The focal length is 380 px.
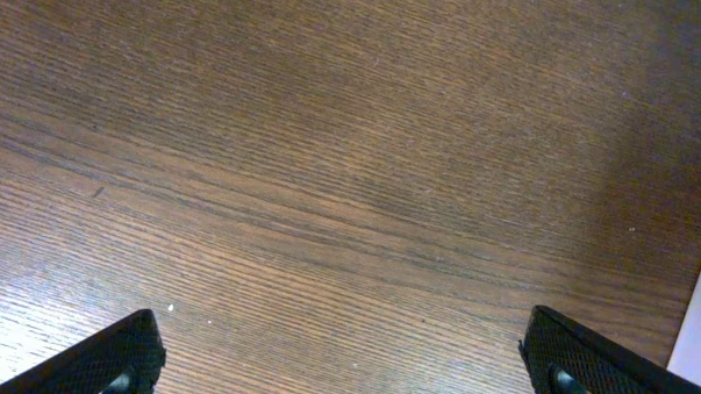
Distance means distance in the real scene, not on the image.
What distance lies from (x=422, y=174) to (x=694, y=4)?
14.9 centimetres

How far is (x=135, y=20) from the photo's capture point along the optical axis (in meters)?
0.161

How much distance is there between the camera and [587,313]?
173 mm

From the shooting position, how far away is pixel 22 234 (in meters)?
0.160

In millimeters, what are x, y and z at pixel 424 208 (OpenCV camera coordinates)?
(33, 5, 169)

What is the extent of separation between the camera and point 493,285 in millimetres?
171

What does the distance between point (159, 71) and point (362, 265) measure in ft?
0.402

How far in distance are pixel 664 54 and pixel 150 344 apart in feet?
0.766

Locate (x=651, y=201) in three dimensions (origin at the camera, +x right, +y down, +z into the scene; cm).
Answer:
(13.9, 0.2, 17.4)

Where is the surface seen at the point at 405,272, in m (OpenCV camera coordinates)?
(0.024, 0.034, 0.169)

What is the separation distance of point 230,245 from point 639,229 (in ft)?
0.611

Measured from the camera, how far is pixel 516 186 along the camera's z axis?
17.1 centimetres

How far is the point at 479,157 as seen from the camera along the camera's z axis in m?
0.170

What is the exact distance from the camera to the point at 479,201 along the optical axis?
170 mm

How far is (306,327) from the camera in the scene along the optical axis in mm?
167

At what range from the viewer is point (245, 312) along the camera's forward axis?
0.166 meters

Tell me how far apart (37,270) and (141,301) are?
0.152 ft

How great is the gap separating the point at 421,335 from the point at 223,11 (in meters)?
0.168
